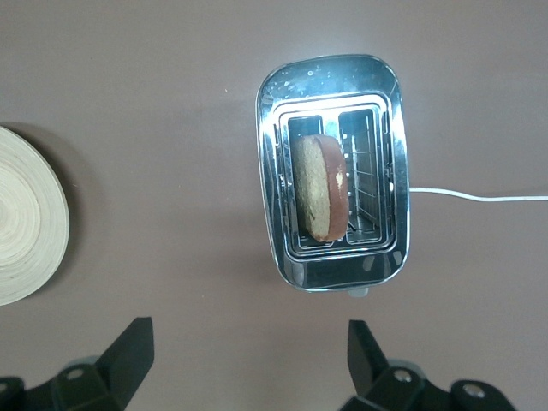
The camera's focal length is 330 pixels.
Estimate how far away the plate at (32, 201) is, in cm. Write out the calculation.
True span ≈ 23.5 cm
Opposite edges: (34, 149), (34, 291)
Span in the image = 291 − 149 = 142 px
Depth = focal length × true span ÷ span in the image = 330 × 23.5 ÷ 142 = 54.6 cm
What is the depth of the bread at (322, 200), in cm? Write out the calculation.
True span ≈ 9.9 cm
Opposite edges: (316, 135), (326, 240)
Span in the image = √((326 − 316)² + (240 − 135)²) = 105 px
Depth = focal length × true span ÷ span in the image = 330 × 9.9 ÷ 105 = 31.1 cm
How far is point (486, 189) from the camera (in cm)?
52.3
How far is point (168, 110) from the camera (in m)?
0.518
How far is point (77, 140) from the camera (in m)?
0.531
